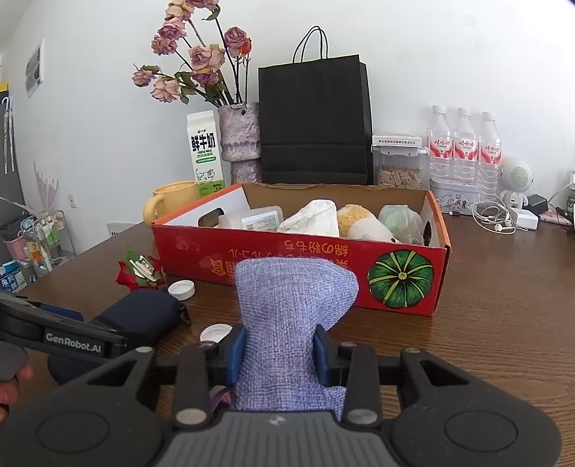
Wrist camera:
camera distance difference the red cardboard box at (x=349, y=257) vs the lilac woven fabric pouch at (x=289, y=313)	4.5 in
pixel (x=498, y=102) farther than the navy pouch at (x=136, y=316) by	10.9 in
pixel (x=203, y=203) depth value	16.8 in
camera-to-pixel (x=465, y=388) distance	2.2 in
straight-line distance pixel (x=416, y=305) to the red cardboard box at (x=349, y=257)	3.1 in
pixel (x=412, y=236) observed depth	13.6 in
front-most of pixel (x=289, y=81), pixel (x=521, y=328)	Pixel (x=521, y=328)
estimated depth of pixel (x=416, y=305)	9.5 in
